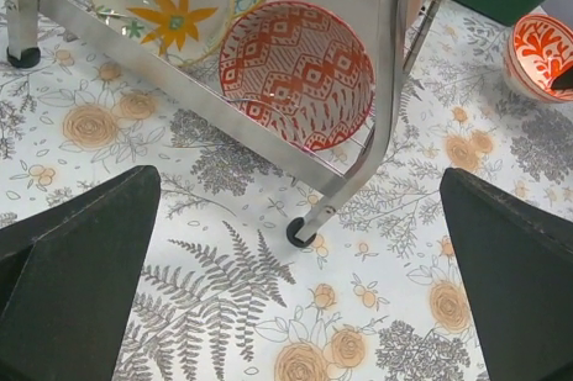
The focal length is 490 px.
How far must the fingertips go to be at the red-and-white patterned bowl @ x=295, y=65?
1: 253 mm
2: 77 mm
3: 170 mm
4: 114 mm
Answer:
1
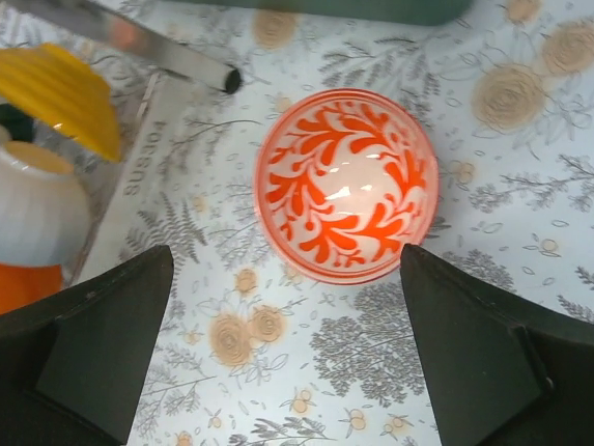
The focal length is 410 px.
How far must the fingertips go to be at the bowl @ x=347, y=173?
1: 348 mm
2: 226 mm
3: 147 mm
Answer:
3
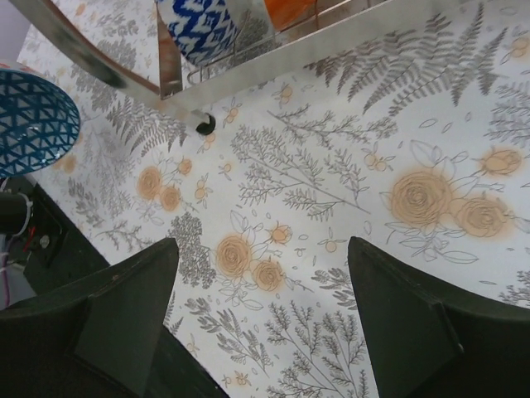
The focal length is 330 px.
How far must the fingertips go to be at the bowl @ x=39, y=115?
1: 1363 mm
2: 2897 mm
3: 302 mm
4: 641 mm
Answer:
3
